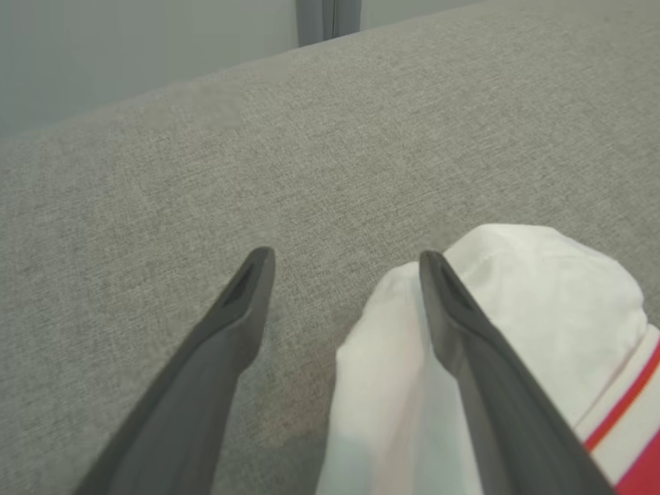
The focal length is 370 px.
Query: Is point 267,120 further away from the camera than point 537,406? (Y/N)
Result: Y
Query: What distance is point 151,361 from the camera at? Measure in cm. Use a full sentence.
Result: The z-distance from the camera to point 151,361 is 13.1 cm.
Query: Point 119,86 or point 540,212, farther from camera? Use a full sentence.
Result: Depth comparison of point 119,86 and point 540,212: the farther is point 119,86.
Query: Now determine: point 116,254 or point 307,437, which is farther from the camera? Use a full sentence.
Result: Comparing how far point 116,254 and point 307,437 are from the camera, the farther is point 116,254.
